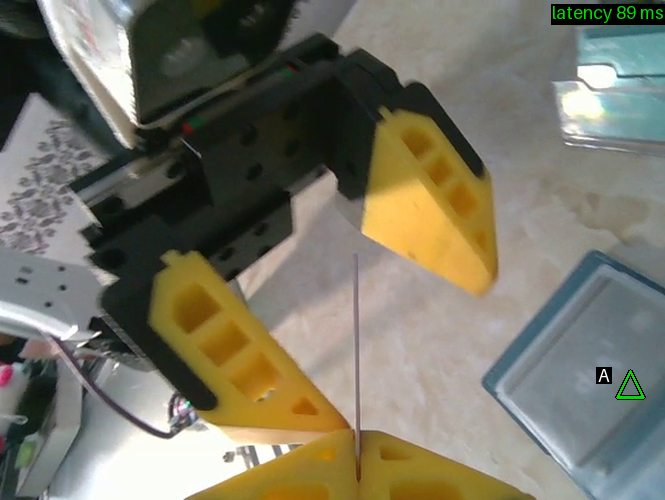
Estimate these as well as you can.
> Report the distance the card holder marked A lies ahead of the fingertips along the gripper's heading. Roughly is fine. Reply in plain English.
The forward distance from the fingertips along the tool axis to the card holder marked A is 0.11m.
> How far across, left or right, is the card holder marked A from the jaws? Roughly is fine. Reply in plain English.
For the fingers to line up with the card holder marked A, the hand should shift 0.13m to the right.
